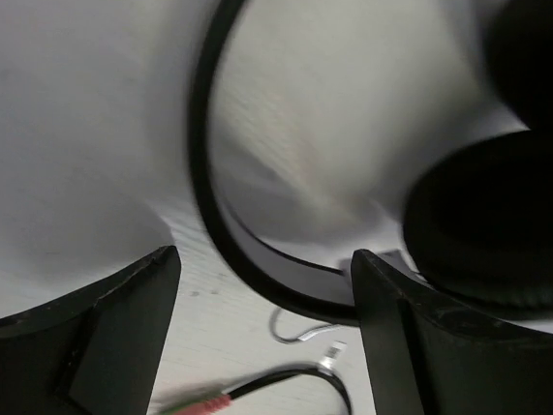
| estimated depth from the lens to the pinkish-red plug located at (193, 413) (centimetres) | 18.7 |
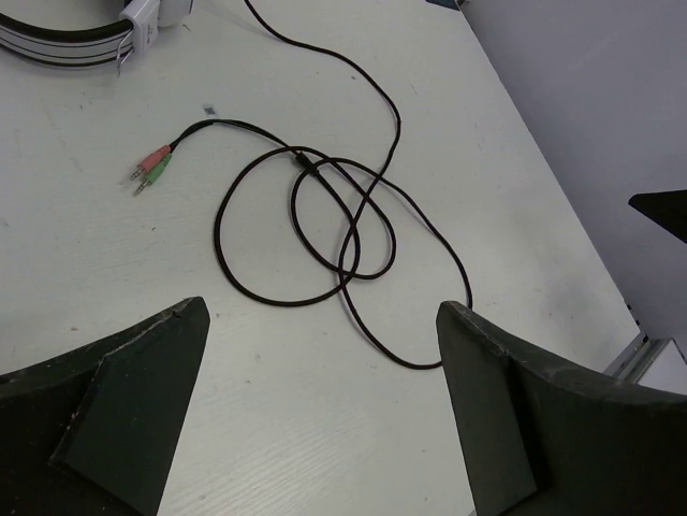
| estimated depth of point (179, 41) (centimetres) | 40.3 |
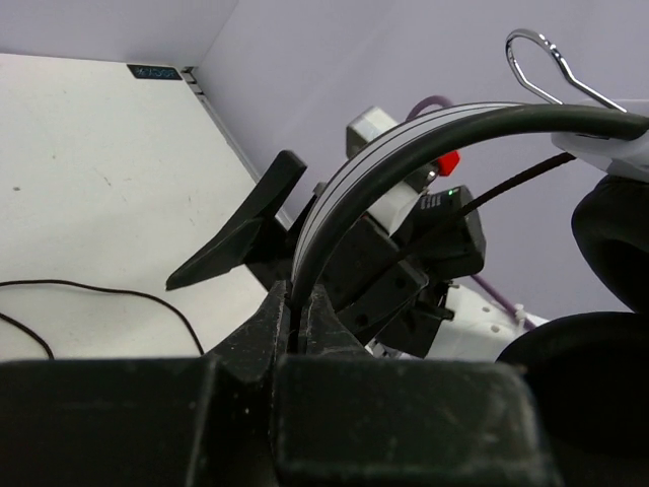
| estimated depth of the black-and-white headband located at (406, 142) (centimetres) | 11.6 |
